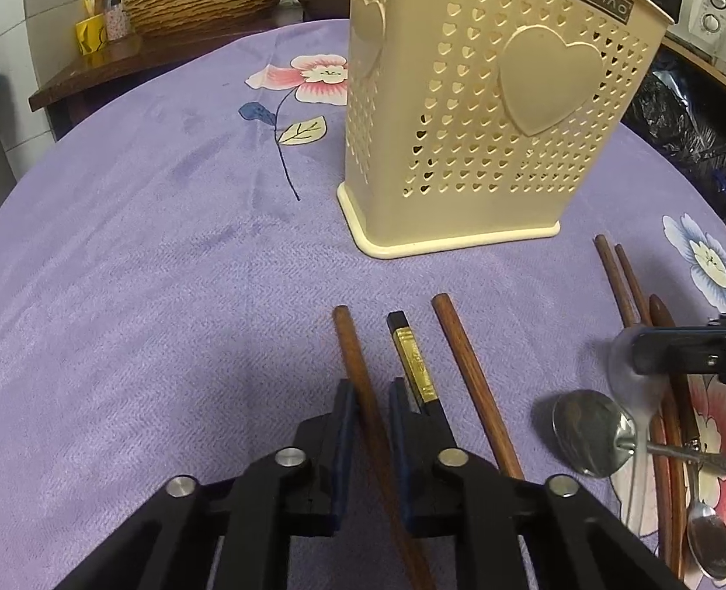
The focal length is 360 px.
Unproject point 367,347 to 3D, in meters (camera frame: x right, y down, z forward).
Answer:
(0.002, 0.021, 0.142)

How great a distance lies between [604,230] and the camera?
213 mm

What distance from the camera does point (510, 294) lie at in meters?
0.166

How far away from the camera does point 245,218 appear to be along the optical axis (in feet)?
0.588

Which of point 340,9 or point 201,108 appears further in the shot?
point 340,9

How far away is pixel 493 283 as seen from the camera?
0.557ft

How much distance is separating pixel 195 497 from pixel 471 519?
2.26 inches

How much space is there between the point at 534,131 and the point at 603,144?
2.24 inches

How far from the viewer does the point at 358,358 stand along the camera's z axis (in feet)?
0.447

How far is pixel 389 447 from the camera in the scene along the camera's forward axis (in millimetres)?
118

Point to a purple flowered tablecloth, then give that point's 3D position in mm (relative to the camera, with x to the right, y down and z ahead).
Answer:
(138, 269), at (-112, -13, 153)

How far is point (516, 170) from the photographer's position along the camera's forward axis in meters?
0.148

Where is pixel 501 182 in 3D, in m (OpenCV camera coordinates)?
(0.064, -0.053, 0.153)

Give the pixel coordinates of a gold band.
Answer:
(413, 362)

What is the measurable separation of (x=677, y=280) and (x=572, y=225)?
0.347 feet

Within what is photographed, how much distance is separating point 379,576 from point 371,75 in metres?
0.175

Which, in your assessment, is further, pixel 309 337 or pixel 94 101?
pixel 94 101

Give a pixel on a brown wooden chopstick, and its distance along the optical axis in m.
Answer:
(365, 391), 0.129 m

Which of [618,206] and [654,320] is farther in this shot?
[618,206]

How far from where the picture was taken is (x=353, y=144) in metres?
0.161

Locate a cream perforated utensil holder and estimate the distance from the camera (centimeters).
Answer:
(476, 99), 11.2 centimeters
